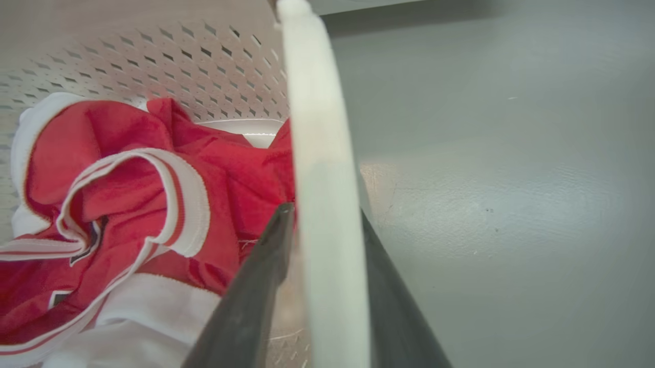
[request] Find the real distance, not the image one, between the spot at pixel (x=599, y=305) and the spot at pixel (x=595, y=146).
[reply] 10.9 centimeters.
[request] Tell me how far into the scene the spot at pixel (x=526, y=181) sits, measured from the camera.
[reply] 17.7 centimeters.
[request] Tell me how far into the scene the spot at pixel (x=599, y=305) sits, measured from the camera.
[reply] 15.9 centimeters.
[request] What is the depth value of the spot at pixel (x=553, y=49)?
[reply] 17.7 centimeters.
[request] depth of the spot at pixel (x=448, y=181)
[reply] 18.7 centimeters.
